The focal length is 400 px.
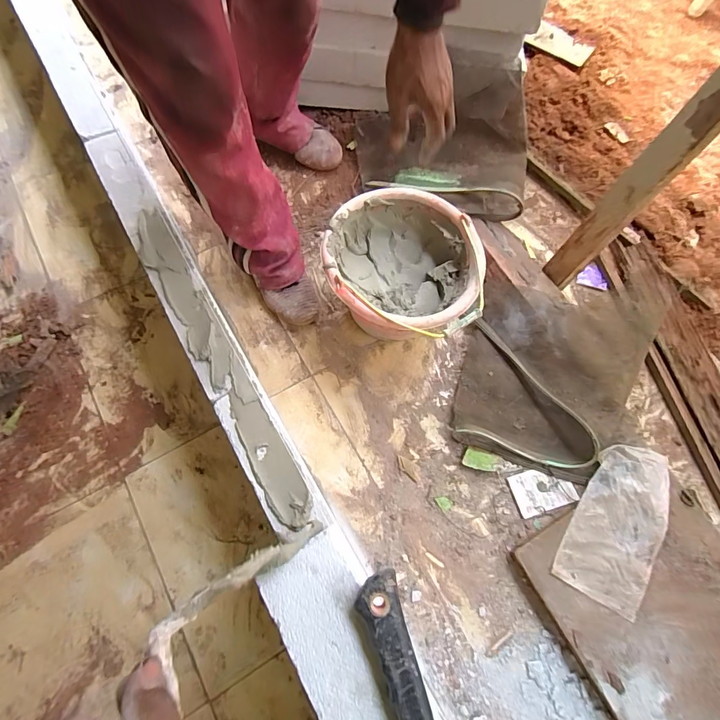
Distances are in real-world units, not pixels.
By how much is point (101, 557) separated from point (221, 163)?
69.8 centimetres

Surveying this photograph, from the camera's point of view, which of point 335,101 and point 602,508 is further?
point 335,101

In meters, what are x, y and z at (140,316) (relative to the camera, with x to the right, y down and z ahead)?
(-0.482, -0.096, 0.879)

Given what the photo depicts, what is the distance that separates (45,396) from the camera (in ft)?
2.62

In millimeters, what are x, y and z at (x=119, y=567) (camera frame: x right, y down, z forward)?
(-421, 364, 702)

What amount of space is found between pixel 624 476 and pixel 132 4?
974 mm

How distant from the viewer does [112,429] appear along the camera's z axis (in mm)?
788

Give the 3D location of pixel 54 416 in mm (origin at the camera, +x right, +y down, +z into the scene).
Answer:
(-600, 111, 787)

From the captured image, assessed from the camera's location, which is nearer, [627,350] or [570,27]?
[627,350]

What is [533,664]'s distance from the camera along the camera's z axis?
2.217 ft

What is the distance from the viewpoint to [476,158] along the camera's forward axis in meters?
1.03

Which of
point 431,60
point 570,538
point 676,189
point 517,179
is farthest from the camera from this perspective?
point 676,189

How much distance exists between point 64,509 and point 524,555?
2.727 ft

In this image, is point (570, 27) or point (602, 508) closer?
point (602, 508)

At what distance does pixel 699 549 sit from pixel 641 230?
0.76 meters

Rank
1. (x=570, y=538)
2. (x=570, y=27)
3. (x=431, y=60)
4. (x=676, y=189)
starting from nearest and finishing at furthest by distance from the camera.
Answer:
(x=431, y=60) → (x=570, y=538) → (x=676, y=189) → (x=570, y=27)

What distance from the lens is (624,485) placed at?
734 millimetres

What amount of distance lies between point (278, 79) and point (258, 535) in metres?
0.83

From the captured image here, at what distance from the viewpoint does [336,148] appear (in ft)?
3.35

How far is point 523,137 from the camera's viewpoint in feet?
3.37

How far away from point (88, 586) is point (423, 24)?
951mm

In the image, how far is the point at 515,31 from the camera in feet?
2.95

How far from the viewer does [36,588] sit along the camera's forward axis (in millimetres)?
688
